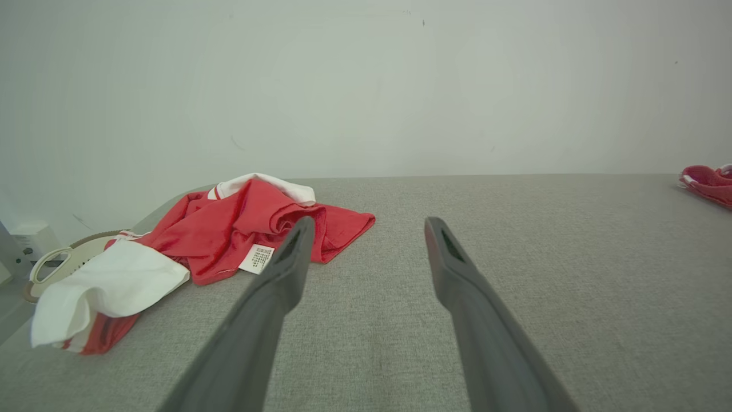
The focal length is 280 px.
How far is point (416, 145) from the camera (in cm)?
61.6
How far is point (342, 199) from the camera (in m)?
0.379
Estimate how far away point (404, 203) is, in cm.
36.4
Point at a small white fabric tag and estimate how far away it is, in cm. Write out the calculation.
Location: (250, 262)
Edges: (248, 271), (265, 246)
Size in the image = √((265 - 248)² + (271 - 246)²) = 30 px
Real size ≈ 2.6 cm
Distance = focal length × real size / size in the image = 280 × 2.6 / 30 = 24.3 cm
